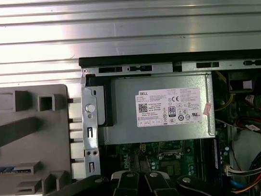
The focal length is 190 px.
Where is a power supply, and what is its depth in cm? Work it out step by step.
Pixel: (160, 108)
Edges: (112, 110), (211, 103)
Size in pixels = sqrt((211 - 112)**2 + (110 - 103)**2) = 99 px
Real size ~ 11.9 cm
Distance from the camera = focal length * real size / size in pixels = 190 * 11.9 / 99 = 22.8 cm
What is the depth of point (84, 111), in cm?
20.9
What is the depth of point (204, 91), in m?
0.226
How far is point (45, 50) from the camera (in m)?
0.383
